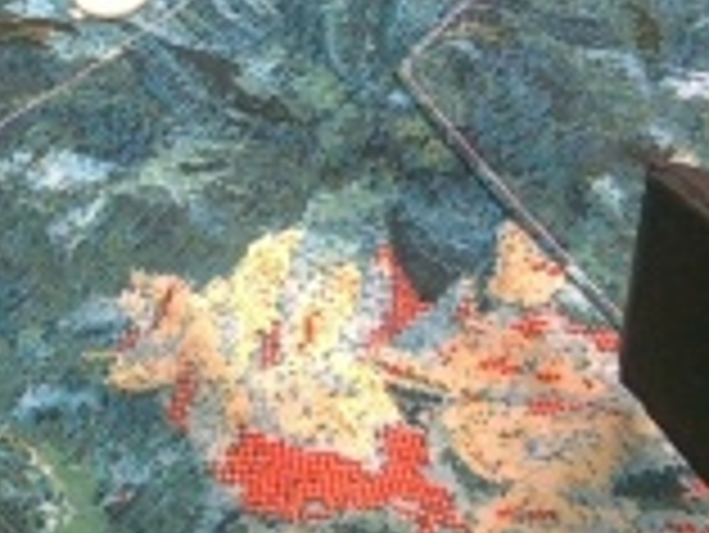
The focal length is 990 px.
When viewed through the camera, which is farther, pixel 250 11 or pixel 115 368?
pixel 250 11

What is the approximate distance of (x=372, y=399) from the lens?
0.117 metres

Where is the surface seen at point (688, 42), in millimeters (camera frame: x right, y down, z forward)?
(48, -33, 150)

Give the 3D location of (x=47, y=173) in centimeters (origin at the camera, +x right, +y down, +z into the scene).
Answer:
(-4.2, -1.3, 13.0)

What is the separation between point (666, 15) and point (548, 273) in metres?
0.051

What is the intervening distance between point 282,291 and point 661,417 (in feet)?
0.150

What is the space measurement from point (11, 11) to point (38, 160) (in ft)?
0.098

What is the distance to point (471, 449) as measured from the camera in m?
0.115

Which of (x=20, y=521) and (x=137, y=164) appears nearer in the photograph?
(x=20, y=521)

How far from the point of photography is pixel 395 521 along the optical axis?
4.32 inches

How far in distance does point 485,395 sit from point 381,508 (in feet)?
0.061

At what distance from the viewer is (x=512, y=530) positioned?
11.0 cm

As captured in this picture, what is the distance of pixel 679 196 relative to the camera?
0.090m

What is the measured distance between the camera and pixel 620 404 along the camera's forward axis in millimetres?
119

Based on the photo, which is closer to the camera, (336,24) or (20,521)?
(20,521)

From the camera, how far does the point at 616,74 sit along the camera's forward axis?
0.146 m

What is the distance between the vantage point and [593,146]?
139mm

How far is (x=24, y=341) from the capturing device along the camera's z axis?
121 millimetres

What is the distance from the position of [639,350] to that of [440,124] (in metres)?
0.049

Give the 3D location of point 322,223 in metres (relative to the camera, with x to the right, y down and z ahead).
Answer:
(-0.005, -0.006, 0.132)
